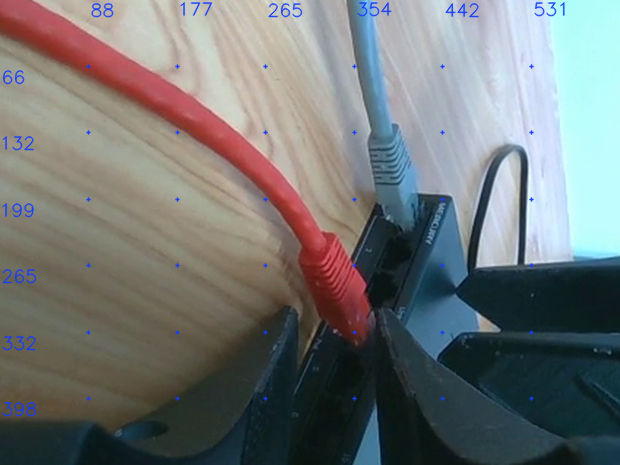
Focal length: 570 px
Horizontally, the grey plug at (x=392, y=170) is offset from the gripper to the right.
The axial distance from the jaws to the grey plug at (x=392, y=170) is 1.7 inches.
